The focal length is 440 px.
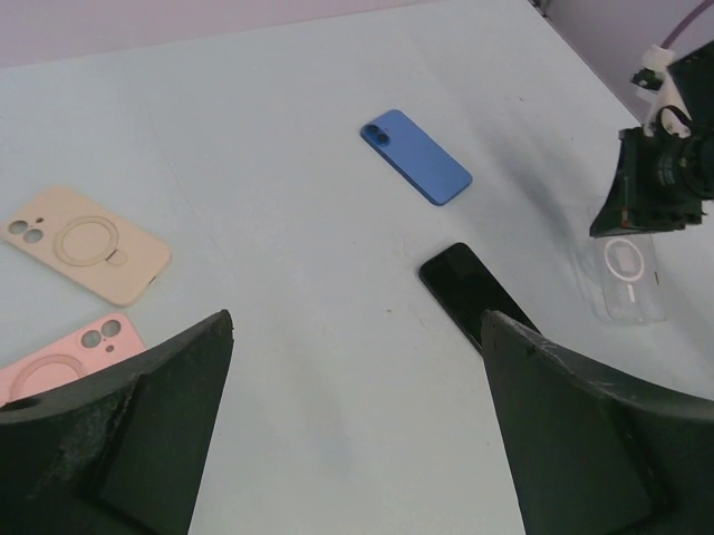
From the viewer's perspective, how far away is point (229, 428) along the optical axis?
378 mm

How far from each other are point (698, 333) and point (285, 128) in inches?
21.83

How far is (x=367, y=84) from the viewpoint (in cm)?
60.0

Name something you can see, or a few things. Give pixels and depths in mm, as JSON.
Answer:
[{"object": "cream case", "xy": [88, 246], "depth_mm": 421}, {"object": "pink case", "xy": [67, 357], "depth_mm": 370}]

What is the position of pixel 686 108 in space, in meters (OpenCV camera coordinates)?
(0.253, -0.126, 0.335)

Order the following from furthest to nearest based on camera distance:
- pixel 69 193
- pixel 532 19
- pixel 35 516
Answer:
1. pixel 532 19
2. pixel 69 193
3. pixel 35 516

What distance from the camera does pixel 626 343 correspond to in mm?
487

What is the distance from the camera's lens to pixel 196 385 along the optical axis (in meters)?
0.117

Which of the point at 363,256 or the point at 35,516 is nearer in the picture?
the point at 35,516

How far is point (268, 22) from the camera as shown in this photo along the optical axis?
2.009ft

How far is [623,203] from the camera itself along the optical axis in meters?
0.417

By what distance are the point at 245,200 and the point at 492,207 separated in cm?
29.6

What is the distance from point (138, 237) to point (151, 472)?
0.393 metres

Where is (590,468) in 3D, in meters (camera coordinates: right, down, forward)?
(0.042, 0.037, 0.080)

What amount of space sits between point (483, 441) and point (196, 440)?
35.4cm

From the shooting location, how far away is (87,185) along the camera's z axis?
45.7 cm

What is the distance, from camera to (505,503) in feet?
1.281

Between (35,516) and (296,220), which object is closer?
(35,516)
